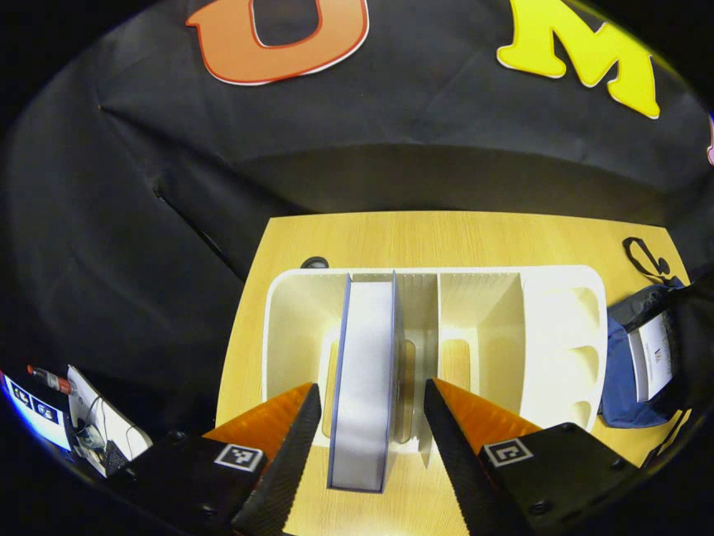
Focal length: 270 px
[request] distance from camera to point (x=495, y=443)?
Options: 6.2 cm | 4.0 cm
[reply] 6.2 cm
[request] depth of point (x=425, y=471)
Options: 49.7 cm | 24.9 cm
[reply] 24.9 cm
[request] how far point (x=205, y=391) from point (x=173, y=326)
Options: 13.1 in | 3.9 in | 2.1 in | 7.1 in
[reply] 13.1 in
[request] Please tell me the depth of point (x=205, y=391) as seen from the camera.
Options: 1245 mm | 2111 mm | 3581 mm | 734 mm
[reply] 734 mm
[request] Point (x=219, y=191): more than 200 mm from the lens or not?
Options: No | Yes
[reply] Yes
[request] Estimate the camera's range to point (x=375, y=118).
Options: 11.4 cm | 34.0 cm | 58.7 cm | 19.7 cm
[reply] 34.0 cm
